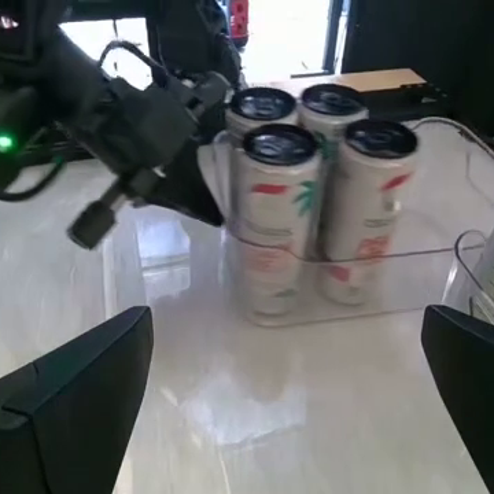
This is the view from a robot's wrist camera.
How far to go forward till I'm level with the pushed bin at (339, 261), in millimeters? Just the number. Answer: 251
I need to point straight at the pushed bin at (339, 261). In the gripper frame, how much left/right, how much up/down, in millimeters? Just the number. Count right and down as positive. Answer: (66, 86)
